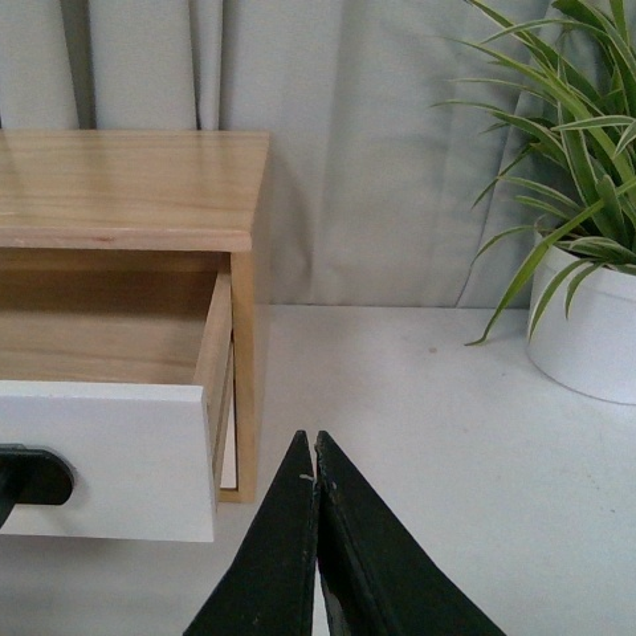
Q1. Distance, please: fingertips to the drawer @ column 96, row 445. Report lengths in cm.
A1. About 11.2 cm straight-line.

